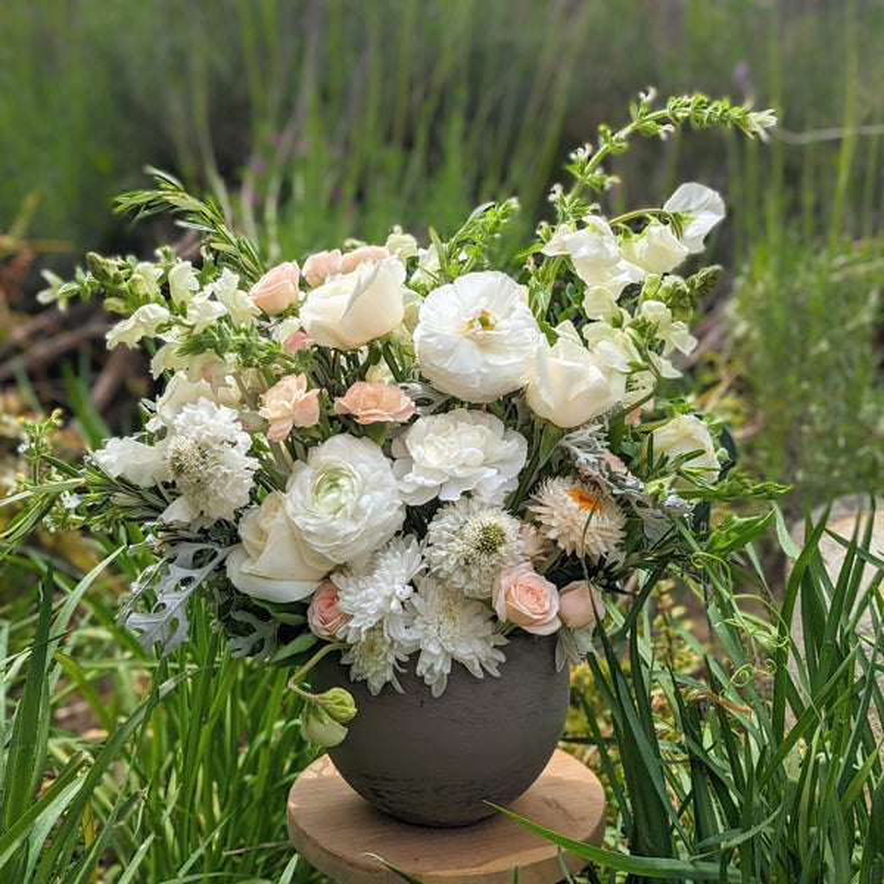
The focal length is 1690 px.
What's the actual width across the dark gray ceramic vase near (454, 734)? Answer: Best guess: 14.5 centimetres.
How much is the width of the scabiosa flower near (208, 463)? Answer: I'd put it at 5.1 centimetres.
how far away is the dark gray ceramic vase near (454, 734) from the camera in this shot Answer: 101.4 centimetres from the camera.
What's the camera depth reading for the floral arrangement? Answer: I'd say 101.9 centimetres.
